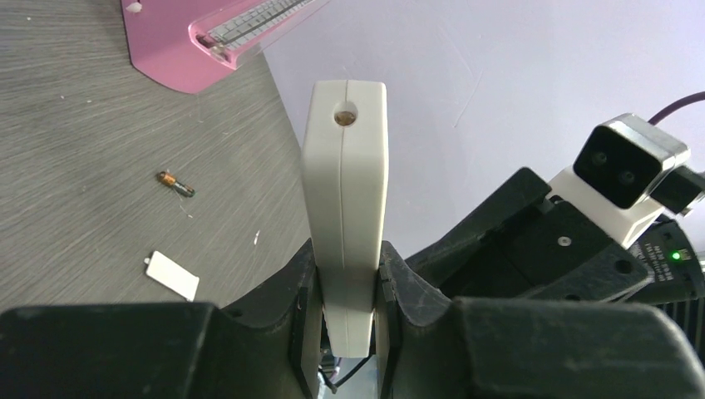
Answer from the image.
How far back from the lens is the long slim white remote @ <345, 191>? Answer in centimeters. 8.4 centimeters.
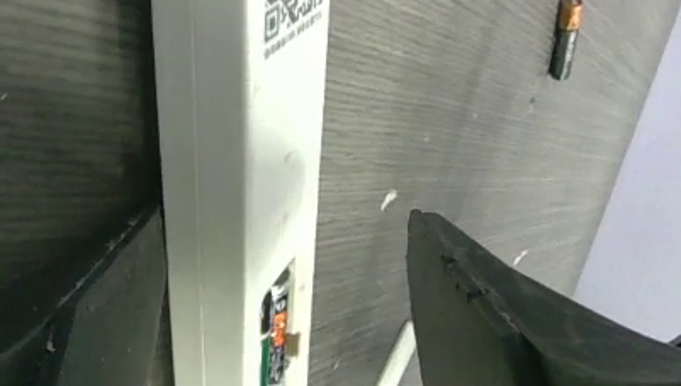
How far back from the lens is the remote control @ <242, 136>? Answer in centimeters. 12.6 centimeters.
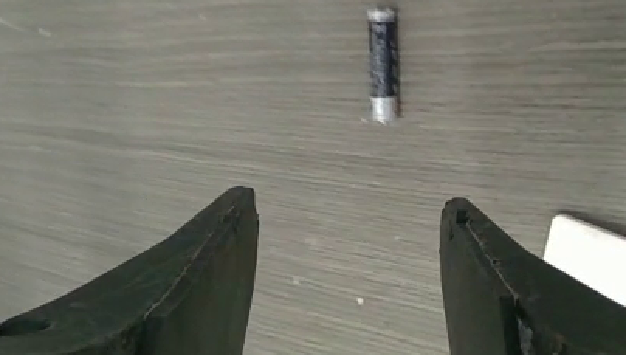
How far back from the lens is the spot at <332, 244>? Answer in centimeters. 29.3 centimeters.
